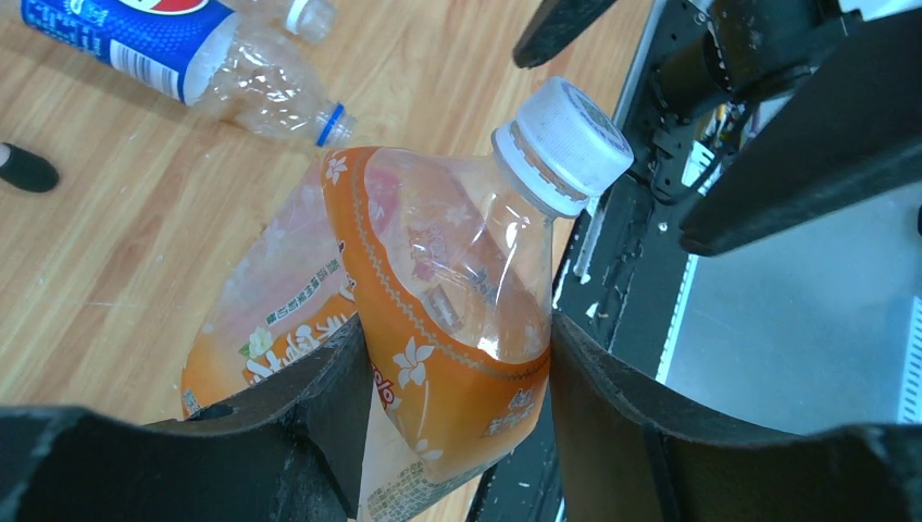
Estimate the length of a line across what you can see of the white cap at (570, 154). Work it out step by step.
Physical size ≈ 2.7 cm
Endpoints: (522, 106), (605, 189)
Size in pixels = √((605 - 522)² + (189 - 106)²) = 117 px
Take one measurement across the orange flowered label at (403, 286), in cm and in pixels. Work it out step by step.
Physical size ≈ 9.8 cm
Endpoints: (325, 170), (512, 448)
Size in pixels = √((512 - 325)² + (448 - 170)²) = 335 px
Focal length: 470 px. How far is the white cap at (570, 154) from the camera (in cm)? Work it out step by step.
Depth = focal length × physical size / size in pixels = 470 × 2.7 / 117 = 10.8 cm
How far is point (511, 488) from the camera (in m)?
0.345
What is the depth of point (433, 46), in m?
0.358
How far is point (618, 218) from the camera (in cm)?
40.8
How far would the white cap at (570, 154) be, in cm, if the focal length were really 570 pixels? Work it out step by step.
Depth = focal length × physical size / size in pixels = 570 × 2.7 / 117 = 13.2 cm
